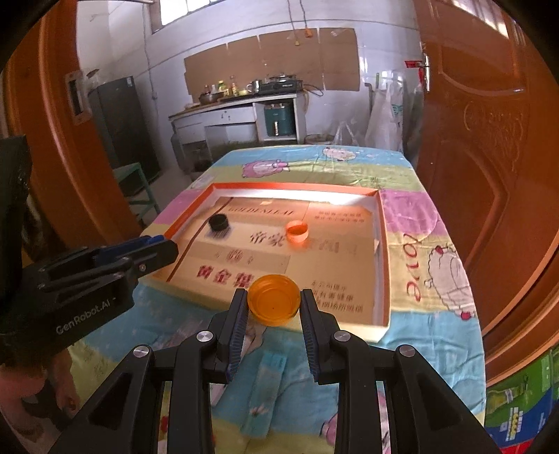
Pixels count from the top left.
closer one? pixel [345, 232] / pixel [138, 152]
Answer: pixel [345, 232]
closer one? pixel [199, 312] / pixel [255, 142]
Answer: pixel [199, 312]
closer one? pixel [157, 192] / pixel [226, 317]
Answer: pixel [226, 317]
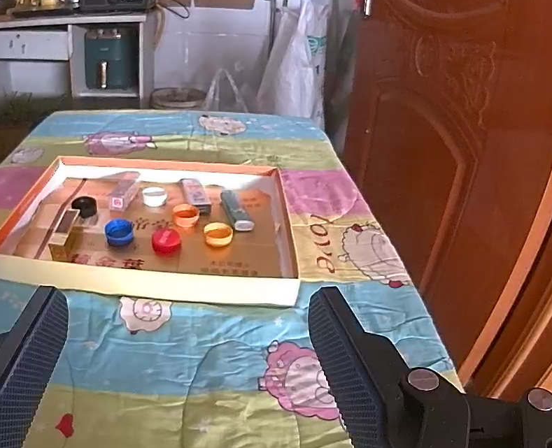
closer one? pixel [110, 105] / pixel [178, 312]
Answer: pixel [178, 312]
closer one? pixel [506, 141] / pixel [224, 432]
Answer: pixel [224, 432]
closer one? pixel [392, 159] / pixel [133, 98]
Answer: pixel [392, 159]
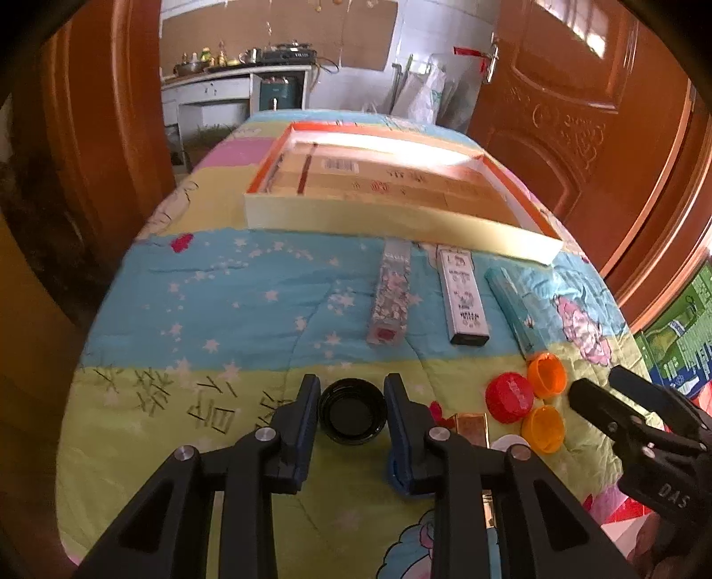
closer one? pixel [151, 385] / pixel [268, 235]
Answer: pixel [151, 385]
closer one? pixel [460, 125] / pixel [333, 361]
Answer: pixel [333, 361]
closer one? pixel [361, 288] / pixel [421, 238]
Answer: pixel [361, 288]
